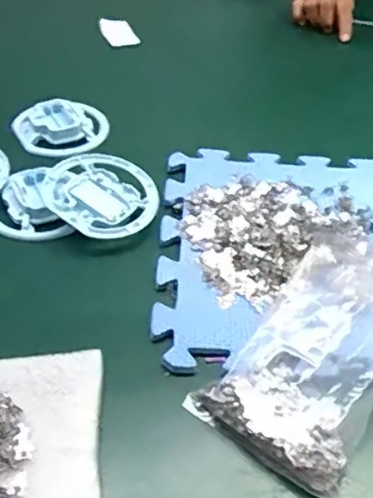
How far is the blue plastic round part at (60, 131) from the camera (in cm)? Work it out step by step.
Edge pixels: (16, 138), (105, 116)
Actual size ≈ 10.3 cm
Apparent size = sqrt((105 - 16)^2 + (138 - 116)^2) = 92 px
Focal length ≈ 620 px
Distance from the camera = focal length * actual size / apparent size = 620 * 10.3 / 92 = 69.4 cm
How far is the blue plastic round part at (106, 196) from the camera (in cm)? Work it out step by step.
Edge pixels: (40, 194), (159, 194)
Actual size ≈ 11.3 cm
Apparent size = 159 - 40 = 119 px
Distance from the camera = focal length * actual size / apparent size = 620 * 11.3 / 119 = 58.9 cm
